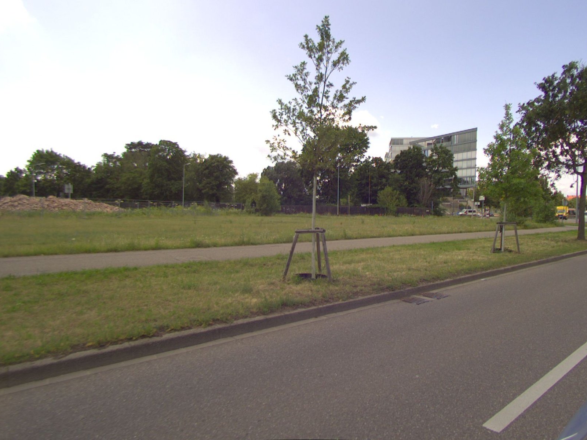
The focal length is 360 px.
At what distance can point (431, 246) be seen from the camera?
14.9m

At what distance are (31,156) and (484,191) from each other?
9544 centimetres

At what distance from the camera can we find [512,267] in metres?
9.88

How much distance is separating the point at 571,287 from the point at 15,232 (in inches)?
867

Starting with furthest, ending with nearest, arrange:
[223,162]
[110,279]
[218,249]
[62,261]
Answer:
[223,162] > [218,249] > [62,261] > [110,279]

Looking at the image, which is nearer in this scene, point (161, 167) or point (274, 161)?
point (274, 161)

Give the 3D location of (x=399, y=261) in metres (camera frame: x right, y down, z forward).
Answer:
(3.07, 1.16, 10.42)

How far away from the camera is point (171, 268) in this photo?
868 cm

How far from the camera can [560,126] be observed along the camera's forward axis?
1773 cm

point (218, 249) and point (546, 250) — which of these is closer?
point (218, 249)

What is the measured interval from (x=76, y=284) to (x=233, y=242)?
6916mm

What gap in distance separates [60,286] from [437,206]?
3060 inches

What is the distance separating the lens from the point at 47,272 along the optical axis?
306 inches

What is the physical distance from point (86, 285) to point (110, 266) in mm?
1283

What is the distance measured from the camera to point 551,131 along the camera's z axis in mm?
19688

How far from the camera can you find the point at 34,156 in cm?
8232

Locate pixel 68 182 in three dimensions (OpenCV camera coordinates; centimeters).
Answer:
(-4855, -794, 8103)

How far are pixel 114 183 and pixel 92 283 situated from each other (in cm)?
8213

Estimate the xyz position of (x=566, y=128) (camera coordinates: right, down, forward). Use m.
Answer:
(14.10, -4.53, 18.14)

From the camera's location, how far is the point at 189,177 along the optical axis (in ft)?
252

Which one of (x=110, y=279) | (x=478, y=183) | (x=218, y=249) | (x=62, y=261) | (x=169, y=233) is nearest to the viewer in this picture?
(x=110, y=279)

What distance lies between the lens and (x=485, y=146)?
13119 millimetres

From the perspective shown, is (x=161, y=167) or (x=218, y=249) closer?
(x=218, y=249)
